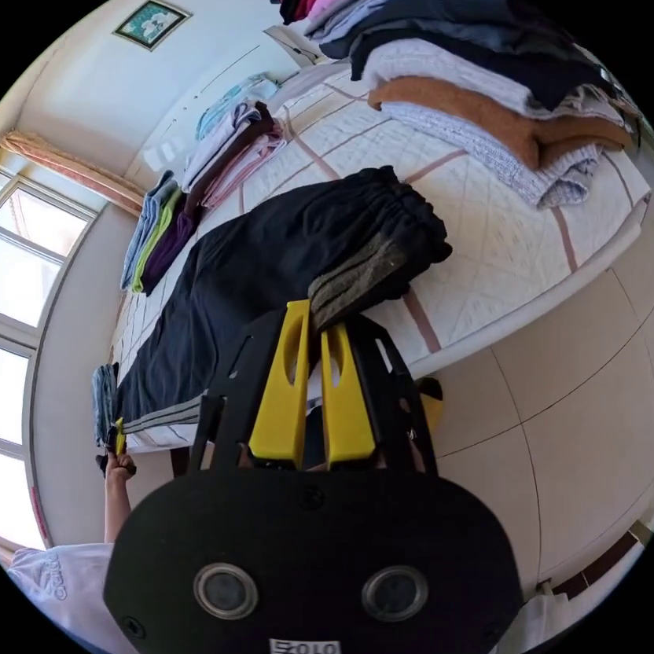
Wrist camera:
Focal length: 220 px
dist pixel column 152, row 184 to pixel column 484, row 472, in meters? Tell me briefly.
About 2.911 m apart.

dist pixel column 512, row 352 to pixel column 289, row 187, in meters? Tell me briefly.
About 0.724 m apart.

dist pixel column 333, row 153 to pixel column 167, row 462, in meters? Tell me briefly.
About 1.733 m apart.

